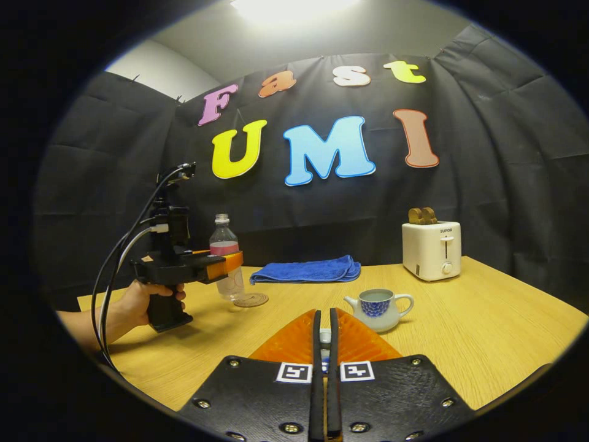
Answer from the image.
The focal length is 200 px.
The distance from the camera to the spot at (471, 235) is 51.8 centimetres.
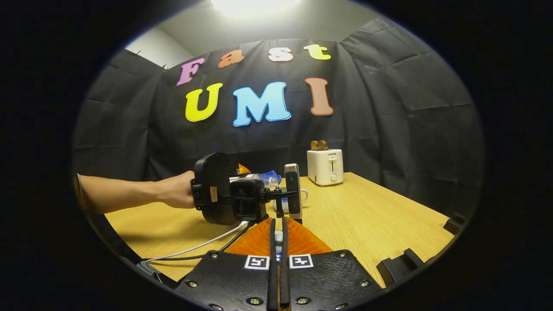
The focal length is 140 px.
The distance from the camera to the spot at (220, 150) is 80.2 centimetres.
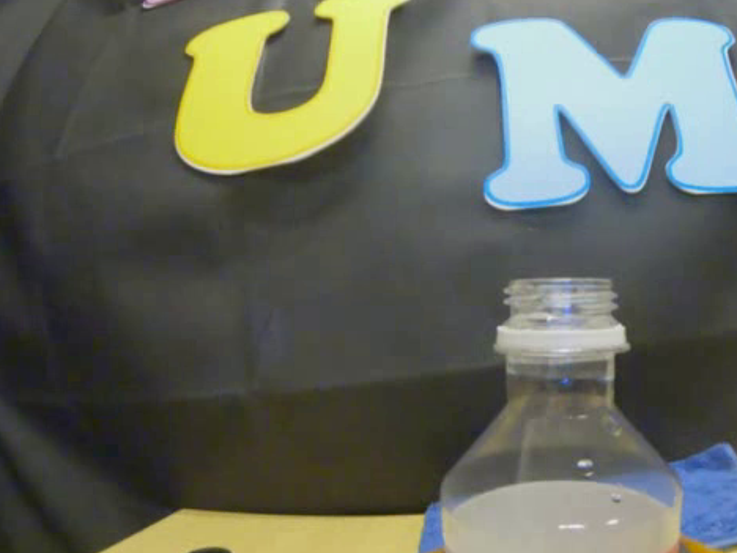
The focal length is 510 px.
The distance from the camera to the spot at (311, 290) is 60.0 centimetres.
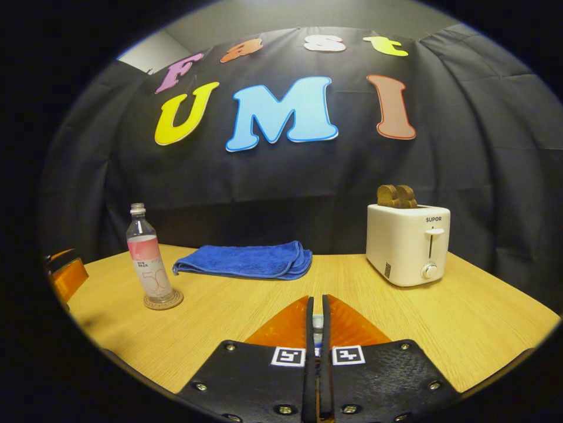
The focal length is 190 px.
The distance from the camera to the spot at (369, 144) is 48.1 centimetres.
